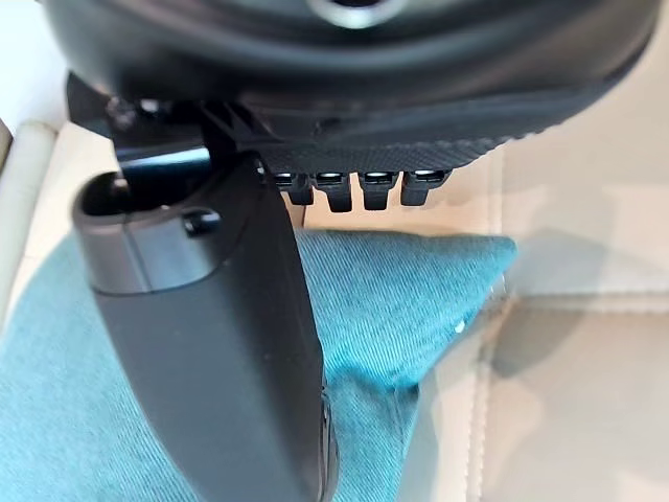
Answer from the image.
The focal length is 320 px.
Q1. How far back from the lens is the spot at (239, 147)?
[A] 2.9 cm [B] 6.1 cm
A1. B

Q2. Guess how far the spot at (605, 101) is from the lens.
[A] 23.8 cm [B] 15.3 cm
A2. B

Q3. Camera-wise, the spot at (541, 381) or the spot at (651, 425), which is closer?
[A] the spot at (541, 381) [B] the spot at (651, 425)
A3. B

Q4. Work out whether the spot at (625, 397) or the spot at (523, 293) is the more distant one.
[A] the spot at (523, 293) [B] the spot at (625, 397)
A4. A

